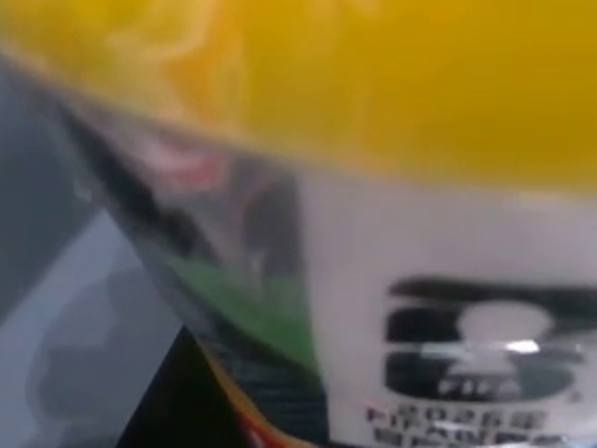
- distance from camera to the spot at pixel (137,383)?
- 25.4cm
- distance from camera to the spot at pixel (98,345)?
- 26.2cm
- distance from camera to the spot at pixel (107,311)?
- 27.0cm
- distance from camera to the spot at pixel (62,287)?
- 27.5cm
